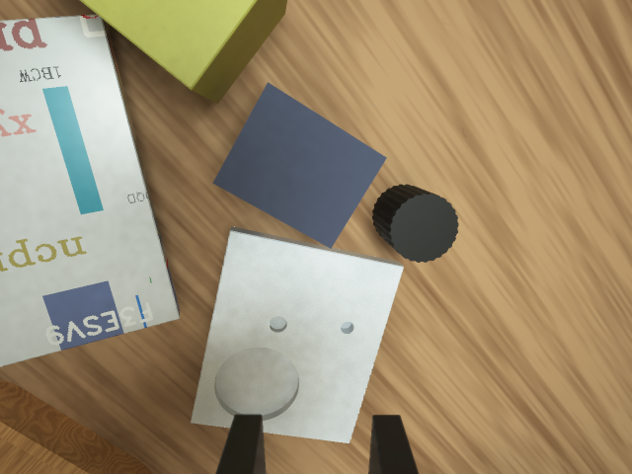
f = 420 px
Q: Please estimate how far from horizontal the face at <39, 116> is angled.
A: 12°
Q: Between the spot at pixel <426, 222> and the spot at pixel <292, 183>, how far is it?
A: 6 centimetres
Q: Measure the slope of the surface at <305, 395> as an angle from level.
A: 0°
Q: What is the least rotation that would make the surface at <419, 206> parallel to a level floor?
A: 0°
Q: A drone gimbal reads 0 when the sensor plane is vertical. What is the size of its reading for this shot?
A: 74°
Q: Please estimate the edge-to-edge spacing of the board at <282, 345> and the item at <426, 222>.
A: 1 centimetre
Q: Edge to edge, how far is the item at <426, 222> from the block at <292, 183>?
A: 2 centimetres
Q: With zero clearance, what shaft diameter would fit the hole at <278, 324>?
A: 1 centimetre
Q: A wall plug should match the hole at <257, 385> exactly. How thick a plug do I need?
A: 4 centimetres
